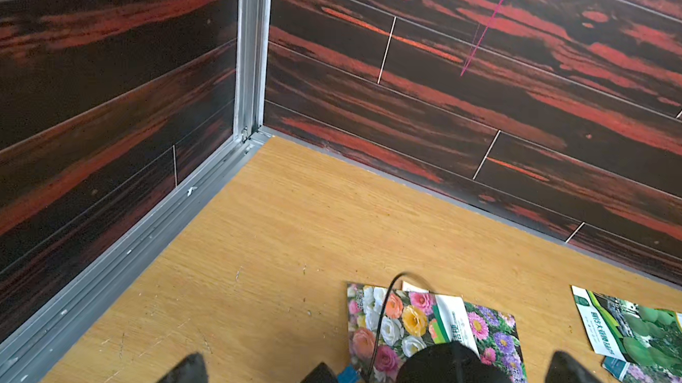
Q: Which side of the fingers is the mixed-flower packet near 417,327 on, and how far over? (in m) Format: JSON Use signs: + is right.
A: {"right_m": 0.062}
Q: What is the projected distance from the fingertips to the mixed-flower packet near 417,327 along the approach direction? (in m) Format: JSON
A: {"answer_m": 0.257}
